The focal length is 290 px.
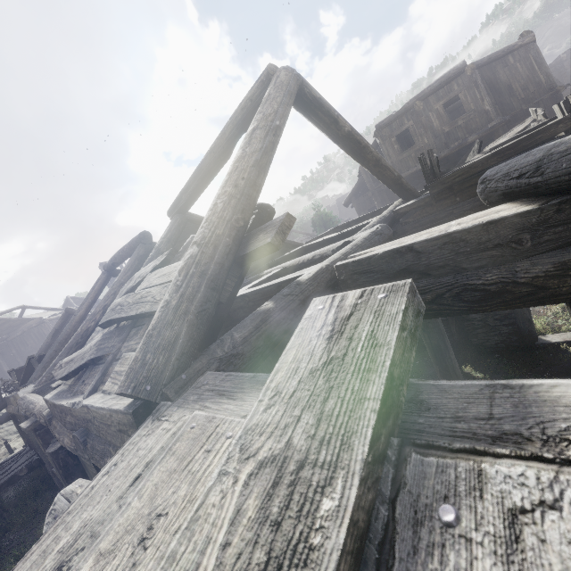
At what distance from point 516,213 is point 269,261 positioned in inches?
317

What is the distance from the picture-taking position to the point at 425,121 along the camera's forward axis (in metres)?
14.1

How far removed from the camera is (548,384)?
75cm

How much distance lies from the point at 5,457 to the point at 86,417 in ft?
76.0

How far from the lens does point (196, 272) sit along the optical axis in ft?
7.77

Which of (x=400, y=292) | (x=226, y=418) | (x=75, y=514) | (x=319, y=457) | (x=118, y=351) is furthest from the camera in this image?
(x=118, y=351)

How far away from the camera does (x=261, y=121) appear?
3660 millimetres

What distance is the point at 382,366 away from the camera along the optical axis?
81 cm

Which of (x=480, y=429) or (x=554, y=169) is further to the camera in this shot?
(x=554, y=169)

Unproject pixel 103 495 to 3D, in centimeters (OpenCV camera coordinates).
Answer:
(-80, 92, 126)

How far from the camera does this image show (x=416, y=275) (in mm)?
2916

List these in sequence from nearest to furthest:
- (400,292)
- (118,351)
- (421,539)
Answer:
(421,539), (400,292), (118,351)

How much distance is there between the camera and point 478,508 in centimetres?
53

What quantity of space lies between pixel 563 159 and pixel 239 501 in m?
2.86

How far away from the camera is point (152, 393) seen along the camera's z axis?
6.13 ft

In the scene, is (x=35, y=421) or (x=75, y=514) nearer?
(x=75, y=514)

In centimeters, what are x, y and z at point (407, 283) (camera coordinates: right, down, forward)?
(45, -1, 106)

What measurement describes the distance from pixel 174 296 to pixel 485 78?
1899 centimetres

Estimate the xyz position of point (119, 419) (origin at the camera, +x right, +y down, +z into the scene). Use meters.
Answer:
(-1.24, 1.00, 2.12)

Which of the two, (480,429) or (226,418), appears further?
(226,418)

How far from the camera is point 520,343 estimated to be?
8828 mm

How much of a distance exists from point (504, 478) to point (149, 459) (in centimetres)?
134

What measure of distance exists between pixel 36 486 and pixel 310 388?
21950 mm
